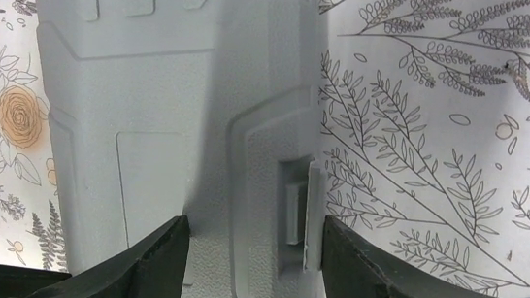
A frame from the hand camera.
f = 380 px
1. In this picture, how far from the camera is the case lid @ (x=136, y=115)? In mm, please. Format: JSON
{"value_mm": 145}
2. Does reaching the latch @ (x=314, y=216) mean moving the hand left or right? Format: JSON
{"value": "right"}
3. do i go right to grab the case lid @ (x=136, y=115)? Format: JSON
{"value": false}
